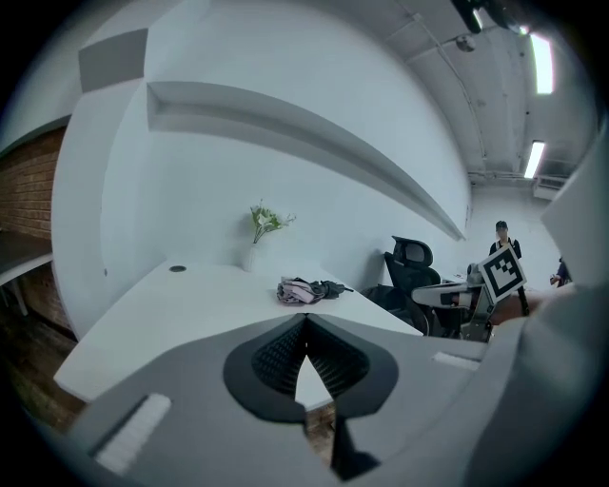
Operator: Range to the spot at pixel (431, 169), in mm? Tell me briefly.
Robot: Approximately 1001 mm.
Operator: Measure the spot at pixel (185, 165) to the spot at pixel (256, 272), straight line. I need it in mm. Tell me briefly.
Robot: About 559 mm.
Operator: Report the depth value at the spot at pixel (320, 285). I need it in mm. Answer in a sentence.
Robot: That's 471 mm.
Operator: Can you tell how far the spot at pixel (268, 161) is from the camera, in mm? Tell me briefly.
Robot: 597 mm from the camera.
